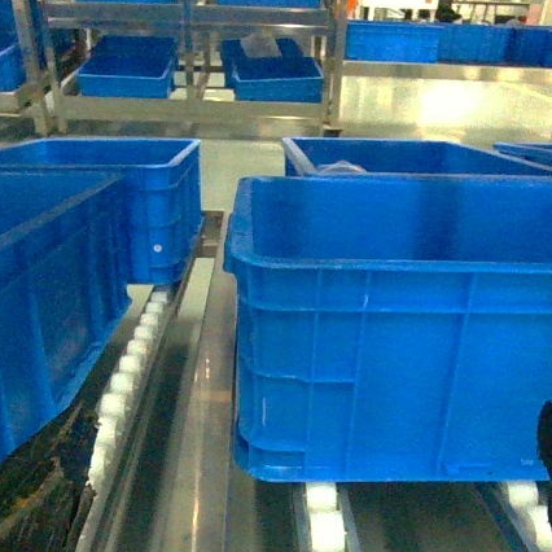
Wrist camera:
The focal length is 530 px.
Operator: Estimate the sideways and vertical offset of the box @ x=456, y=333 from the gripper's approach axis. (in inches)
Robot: Go 4 inches to the right and 4 inches down.
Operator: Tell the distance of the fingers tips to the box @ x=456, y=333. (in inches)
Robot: Distance is 9 inches.
